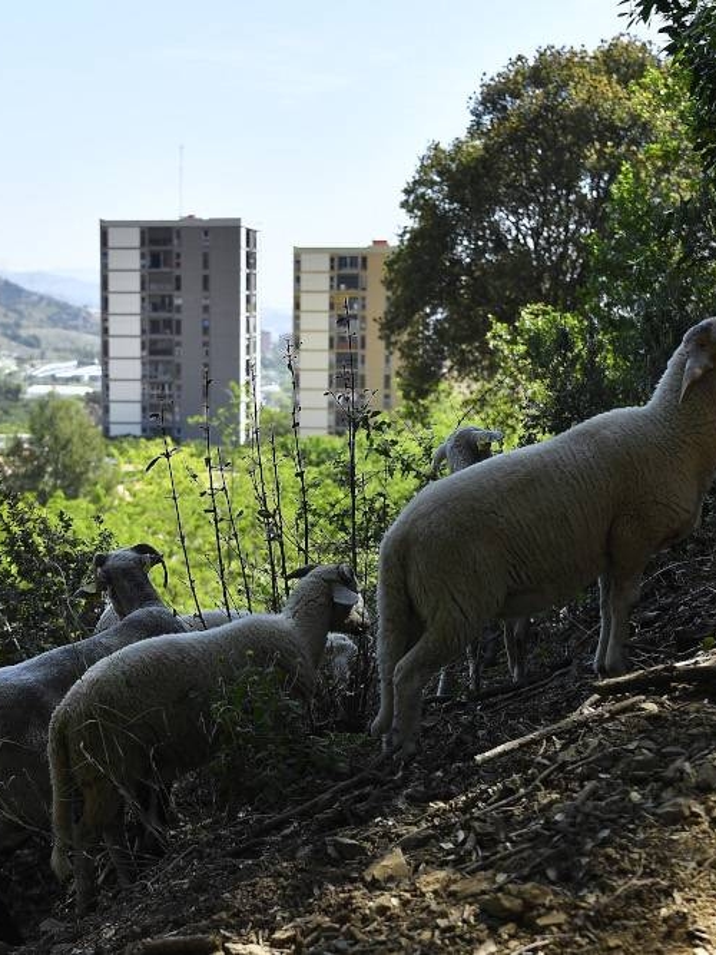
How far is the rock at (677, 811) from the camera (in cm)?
466.0
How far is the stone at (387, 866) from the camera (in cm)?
477.3
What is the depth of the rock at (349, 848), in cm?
507.4
